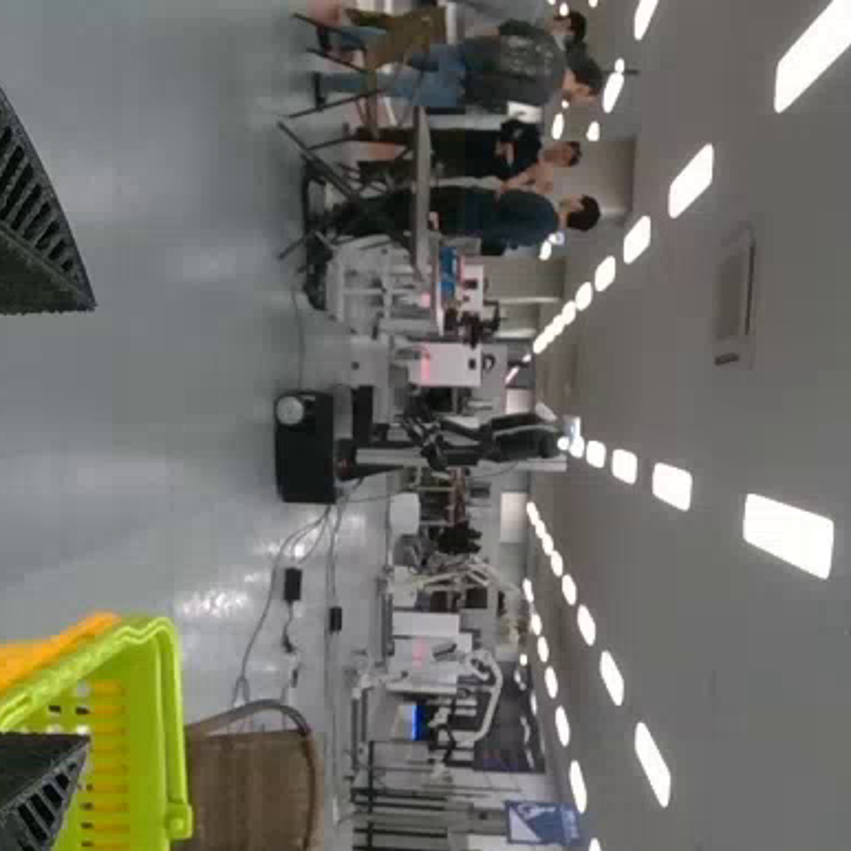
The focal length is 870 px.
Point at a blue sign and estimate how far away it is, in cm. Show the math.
Position in the image: (534, 821)
Endpoints: (507, 821), (579, 825)
Size in the image = √((579 - 507)² + (825 - 821)²) = 72 px
Physical size ≈ 59.2 cm
Distance = focal length · physical size / size in the image = 870 · 59.2 / 72 = 715.3 cm
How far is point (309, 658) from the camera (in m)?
5.742
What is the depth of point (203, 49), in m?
3.352
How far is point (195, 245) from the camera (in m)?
3.303
